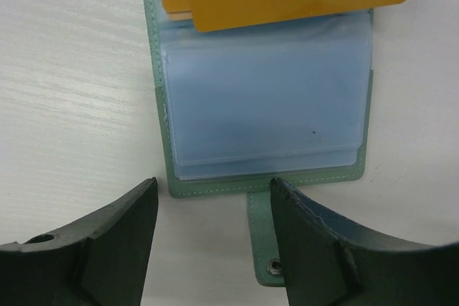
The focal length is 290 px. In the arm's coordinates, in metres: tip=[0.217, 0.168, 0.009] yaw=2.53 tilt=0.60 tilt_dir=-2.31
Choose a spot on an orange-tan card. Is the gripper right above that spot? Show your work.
Orange-tan card: pixel (226, 8)
Going straight down, the gripper lands at: (213, 182)
Error right in the picture ≈ 0.005 m
Error up in the picture ≈ 0.080 m
Picture right, in the arm's axes = (cos(yaw), sin(yaw)) = (cos(2.53), sin(2.53)) = (-0.819, 0.574)
Picture up, in the arm's axes = (-sin(yaw), cos(yaw)) = (-0.574, -0.819)
Move = error right * picture right + error up * picture up = 0.005 * (-0.819, 0.574) + 0.080 * (-0.574, -0.819) = (-0.050, -0.063) m
Goal = tip + move = (0.217, 0.168) + (-0.050, -0.063) = (0.167, 0.105) m
Length of the move = sqrt((-0.050)^2 + (-0.063)^2) = 0.080 m
Lined up (within 0.02 m)? 0.080 >= 0.02, so no
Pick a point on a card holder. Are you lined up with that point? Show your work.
Card holder: pixel (264, 85)
Going straight down, the gripper lands at: (213, 182)
Error right in the picture ≈ 0.023 m
Error up in the picture ≈ 0.049 m
Picture right, in the arm's axes = (cos(yaw), sin(yaw)) = (cos(2.53), sin(2.53)) = (-0.819, 0.574)
Picture up, in the arm's axes = (-sin(yaw), cos(yaw)) = (-0.574, -0.819)
Move = error right * picture right + error up * picture up = 0.023 * (-0.819, 0.574) + 0.049 * (-0.574, -0.819) = (-0.047, -0.027) m
Goal = tip + move = (0.217, 0.168) + (-0.047, -0.027) = (0.170, 0.141) m
Length of the move = sqrt((-0.047)^2 + (-0.027)^2) = 0.054 m
Lined up (within 0.02 m)? 0.054 >= 0.02, so no
